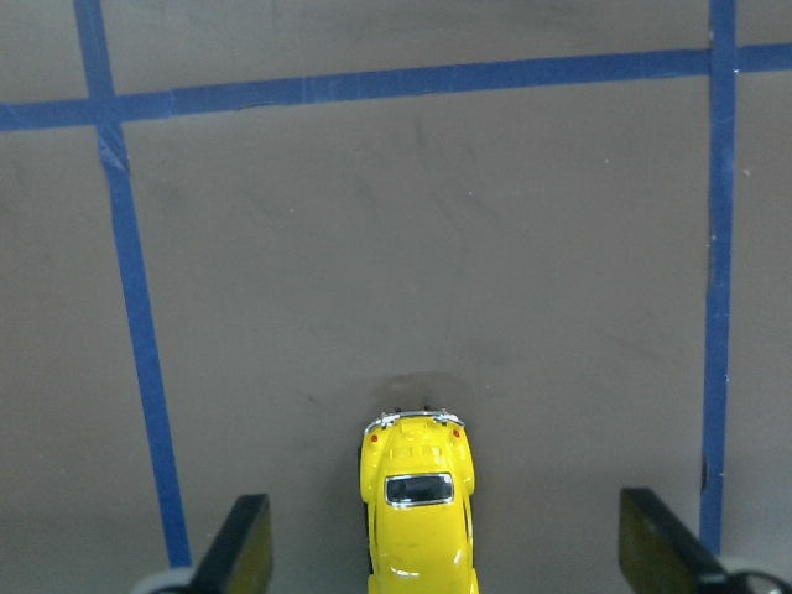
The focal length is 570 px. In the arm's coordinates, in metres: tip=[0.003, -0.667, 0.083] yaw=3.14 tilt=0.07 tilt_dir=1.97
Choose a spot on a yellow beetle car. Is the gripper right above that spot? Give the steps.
Yellow beetle car: pixel (416, 460)
Spot straight below the gripper: (424, 413)
Offset right in the image ≈ -0.004 m
Offset up in the image ≈ -0.014 m
Image right, in the arm's axes = (cos(yaw), sin(yaw)) = (cos(3.14), sin(3.14)) = (-1.000, 0.002)
Image up, in the arm's axes = (-sin(yaw), cos(yaw)) = (-0.002, -1.000)
Move = offset right * image right + offset up * image up = -0.004 * (-1.000, 0.002) + (-0.014) * (-0.002, -1.000) = (0.004, 0.014) m
Goal = tip + move = (0.003, -0.667) + (0.004, 0.014) = (0.007, -0.653) m
Distance to move = sqrt(0.004^2 + 0.014^2) = 0.015 m
Lined up (within 0.02 m)? 0.015 < 0.02, so yes
